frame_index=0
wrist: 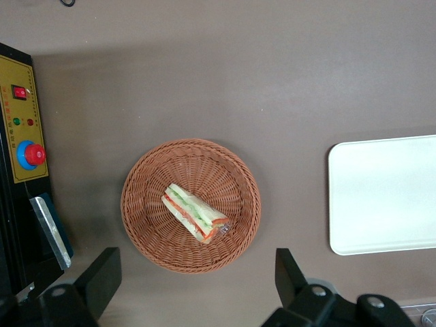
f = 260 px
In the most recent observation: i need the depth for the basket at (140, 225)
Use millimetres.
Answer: 581 millimeters
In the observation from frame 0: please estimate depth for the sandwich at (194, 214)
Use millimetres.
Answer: 509 millimeters
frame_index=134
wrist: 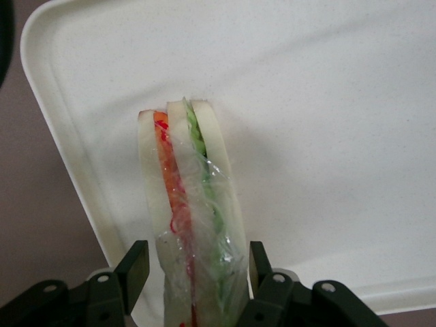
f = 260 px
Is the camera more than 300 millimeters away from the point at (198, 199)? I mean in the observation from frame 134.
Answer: no
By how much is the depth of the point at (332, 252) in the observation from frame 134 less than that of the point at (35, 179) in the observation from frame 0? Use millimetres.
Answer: 318 millimeters
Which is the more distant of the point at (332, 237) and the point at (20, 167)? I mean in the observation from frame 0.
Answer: the point at (332, 237)
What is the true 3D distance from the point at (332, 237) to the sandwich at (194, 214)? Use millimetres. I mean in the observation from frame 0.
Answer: 337 millimeters
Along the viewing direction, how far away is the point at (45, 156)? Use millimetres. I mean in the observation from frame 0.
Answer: 545 millimeters
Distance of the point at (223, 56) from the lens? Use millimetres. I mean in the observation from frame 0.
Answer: 554 millimeters
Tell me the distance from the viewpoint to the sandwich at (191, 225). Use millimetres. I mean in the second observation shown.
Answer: 140 millimeters
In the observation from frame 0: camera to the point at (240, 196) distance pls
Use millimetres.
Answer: 587 millimeters
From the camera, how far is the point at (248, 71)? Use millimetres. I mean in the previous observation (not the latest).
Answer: 559 millimeters
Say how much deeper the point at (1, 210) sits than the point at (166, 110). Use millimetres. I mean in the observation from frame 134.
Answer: 35 millimeters
